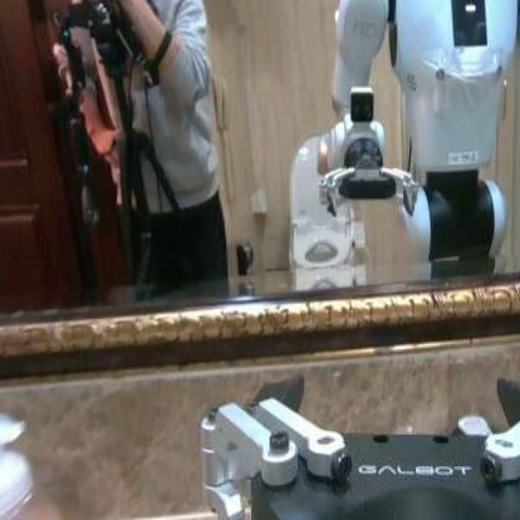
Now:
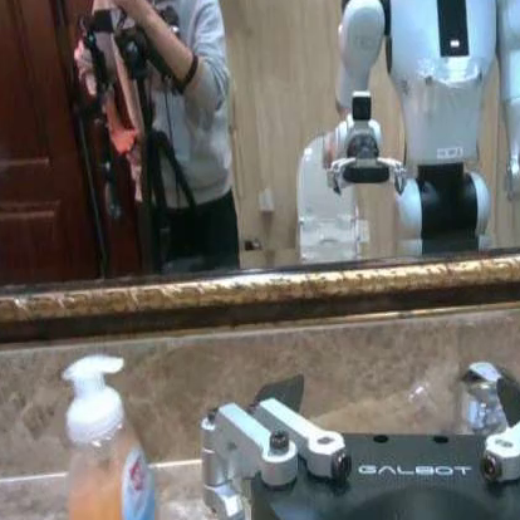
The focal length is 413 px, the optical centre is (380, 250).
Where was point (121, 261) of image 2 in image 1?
[107, 267]
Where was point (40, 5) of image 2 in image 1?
[22, 1]
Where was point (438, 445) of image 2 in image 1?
on the gripper
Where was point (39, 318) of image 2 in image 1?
out of view
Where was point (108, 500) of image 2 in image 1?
out of view
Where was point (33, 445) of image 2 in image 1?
out of view
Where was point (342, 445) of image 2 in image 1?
on the gripper
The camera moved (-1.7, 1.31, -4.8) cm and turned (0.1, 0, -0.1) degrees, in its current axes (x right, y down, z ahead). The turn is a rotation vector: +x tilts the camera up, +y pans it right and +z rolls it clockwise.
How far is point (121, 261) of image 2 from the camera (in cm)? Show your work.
Same point in image 1: (107, 267)
Lens distortion: small
With the camera's turn undone = (107, 267) rotated by (-0.1, 0, 0.1) degrees = (107, 267)
Disparity in x = 107 - 121 = -14 px
Pixels from centre = 107 - 380 = -273 px
Depth = (focal length · move right - pixels from centre · move ahead) / disparity = (413 · (-1.7) - (-273) · (-4.8)) / (-14) = (-702.1 - 1310.4) / (-14) = -2012.5 / (-14) = 143.8 cm
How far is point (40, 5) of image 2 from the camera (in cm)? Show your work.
Same point in image 1: (22, 1)
Lens distortion: small, but non-square pixels can throw off triangulation
Estimated depth ≈ 139.0 cm
